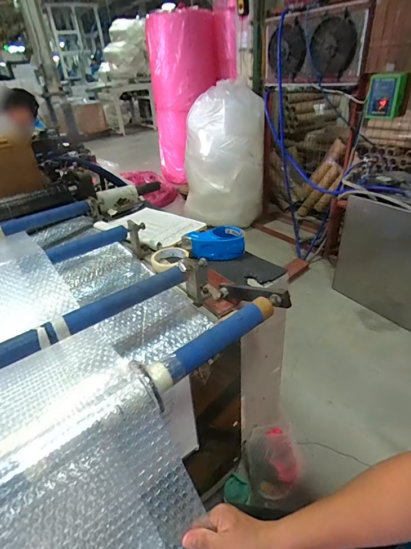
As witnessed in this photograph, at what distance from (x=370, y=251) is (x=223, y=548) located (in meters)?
1.43

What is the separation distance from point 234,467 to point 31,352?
695 mm

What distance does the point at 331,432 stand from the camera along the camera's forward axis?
1.18 metres

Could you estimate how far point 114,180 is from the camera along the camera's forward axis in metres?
1.25

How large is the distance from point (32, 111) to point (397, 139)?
2417mm

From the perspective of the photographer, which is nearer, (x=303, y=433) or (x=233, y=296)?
(x=233, y=296)

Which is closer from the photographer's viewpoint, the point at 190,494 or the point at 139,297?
the point at 190,494

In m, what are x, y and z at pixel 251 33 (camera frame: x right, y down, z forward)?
(0.339, -1.754, 2.363)

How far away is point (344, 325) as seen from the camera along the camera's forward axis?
1665 mm

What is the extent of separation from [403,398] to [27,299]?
135.2 centimetres

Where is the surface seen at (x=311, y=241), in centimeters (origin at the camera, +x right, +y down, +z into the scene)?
(77.8, -24.1, 237.7)

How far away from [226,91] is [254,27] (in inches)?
25.20

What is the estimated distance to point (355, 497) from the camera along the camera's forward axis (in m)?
0.37

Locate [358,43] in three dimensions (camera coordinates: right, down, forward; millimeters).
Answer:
(811, -1223, 1719)

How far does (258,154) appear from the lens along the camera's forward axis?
2.45 meters

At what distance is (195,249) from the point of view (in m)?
0.83

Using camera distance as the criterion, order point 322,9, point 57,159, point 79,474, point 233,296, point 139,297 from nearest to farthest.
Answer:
point 79,474
point 139,297
point 233,296
point 57,159
point 322,9

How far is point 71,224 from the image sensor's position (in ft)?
3.42

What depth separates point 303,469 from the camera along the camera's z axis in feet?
3.60

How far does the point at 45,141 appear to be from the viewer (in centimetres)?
111.2

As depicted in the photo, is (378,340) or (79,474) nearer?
(79,474)

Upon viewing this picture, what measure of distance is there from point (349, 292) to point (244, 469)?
3.733ft

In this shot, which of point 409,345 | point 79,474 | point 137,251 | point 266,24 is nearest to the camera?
point 79,474
